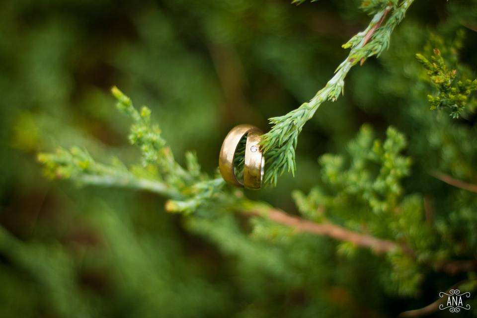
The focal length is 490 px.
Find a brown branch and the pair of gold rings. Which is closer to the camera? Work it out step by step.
Brown branch: pixel (331, 231), depth: about 19.8 cm
Pair of gold rings: pixel (249, 159), depth: about 14.8 cm
Compare the depths: 14.8 < 19.8
Closer: pair of gold rings
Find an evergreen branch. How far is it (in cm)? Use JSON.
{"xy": [128, 184], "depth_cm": 19.0}
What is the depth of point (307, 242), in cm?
23.6
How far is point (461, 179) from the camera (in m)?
0.198
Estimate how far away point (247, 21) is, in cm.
25.4
